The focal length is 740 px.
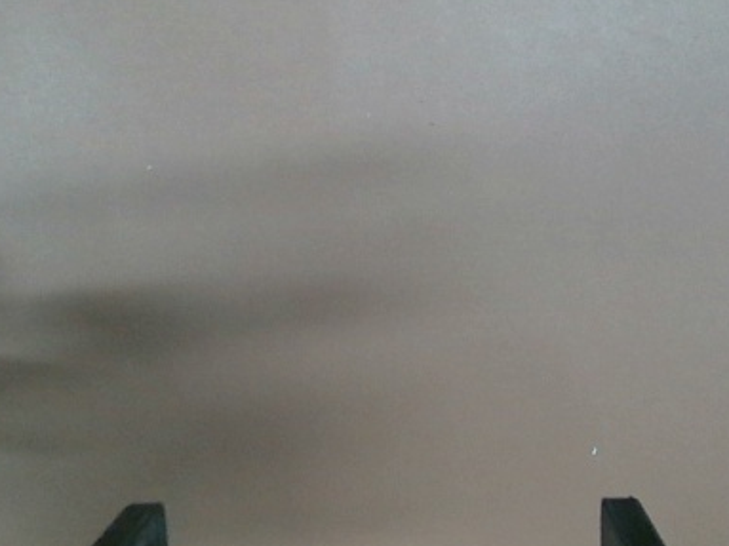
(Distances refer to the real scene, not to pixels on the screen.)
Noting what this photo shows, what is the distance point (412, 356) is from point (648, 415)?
0.208 m

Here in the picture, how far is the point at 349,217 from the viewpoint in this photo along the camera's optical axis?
59.8cm

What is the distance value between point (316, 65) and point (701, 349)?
388mm

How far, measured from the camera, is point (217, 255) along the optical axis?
0.621 metres

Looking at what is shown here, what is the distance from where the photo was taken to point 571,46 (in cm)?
54.0

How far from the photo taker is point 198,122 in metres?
0.593

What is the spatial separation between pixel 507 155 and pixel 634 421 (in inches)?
10.02

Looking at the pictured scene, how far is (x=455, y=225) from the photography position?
23.20 inches

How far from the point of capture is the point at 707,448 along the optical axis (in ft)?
2.014

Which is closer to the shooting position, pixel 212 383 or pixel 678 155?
pixel 678 155

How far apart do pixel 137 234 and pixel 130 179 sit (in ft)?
0.150

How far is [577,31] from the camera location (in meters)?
0.537

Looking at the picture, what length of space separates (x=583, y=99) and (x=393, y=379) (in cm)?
27.8

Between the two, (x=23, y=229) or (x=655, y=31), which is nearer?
(x=655, y=31)

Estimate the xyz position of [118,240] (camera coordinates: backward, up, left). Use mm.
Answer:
(-629, 27, 201)

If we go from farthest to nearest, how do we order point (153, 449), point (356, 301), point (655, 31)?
point (153, 449) > point (356, 301) > point (655, 31)

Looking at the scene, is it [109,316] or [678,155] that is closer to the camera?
[678,155]

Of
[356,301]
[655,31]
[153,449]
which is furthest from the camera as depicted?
[153,449]

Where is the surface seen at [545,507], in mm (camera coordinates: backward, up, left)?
(-647, -207, -160)

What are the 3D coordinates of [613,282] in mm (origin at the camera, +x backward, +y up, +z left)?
(-585, -8, -203)

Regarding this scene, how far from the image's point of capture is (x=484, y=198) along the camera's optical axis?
0.581 meters

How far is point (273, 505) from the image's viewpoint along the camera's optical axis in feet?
2.229

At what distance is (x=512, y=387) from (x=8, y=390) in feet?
1.444
